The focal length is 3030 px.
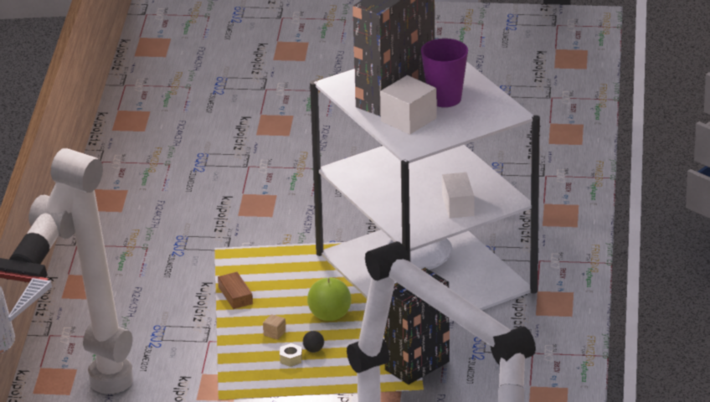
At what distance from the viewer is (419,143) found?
17.689 ft

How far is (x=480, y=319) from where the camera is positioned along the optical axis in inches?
195.72

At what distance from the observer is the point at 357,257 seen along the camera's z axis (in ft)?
18.906

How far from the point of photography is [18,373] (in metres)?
5.492

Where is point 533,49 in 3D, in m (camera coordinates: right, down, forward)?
(0.378, -0.319, 6.407)

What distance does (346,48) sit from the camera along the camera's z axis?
6.431m

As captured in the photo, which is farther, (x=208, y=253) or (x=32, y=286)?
(x=208, y=253)

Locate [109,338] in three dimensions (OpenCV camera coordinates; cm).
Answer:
(-43.6, 24.4, 537.8)

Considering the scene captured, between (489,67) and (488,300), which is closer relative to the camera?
(488,300)

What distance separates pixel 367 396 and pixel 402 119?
1.685 feet

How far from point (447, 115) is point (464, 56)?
112 mm

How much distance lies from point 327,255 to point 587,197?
543 millimetres

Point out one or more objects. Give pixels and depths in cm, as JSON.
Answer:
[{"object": "cup", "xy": [445, 69], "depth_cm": 543.4}, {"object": "box", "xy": [388, 45], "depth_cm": 541.0}]

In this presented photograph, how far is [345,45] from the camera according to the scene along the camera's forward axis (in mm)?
6440

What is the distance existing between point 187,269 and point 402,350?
1.814 feet

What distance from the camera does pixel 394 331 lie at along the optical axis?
5.397 metres

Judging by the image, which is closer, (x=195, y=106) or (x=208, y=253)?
(x=208, y=253)

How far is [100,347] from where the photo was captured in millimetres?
5386
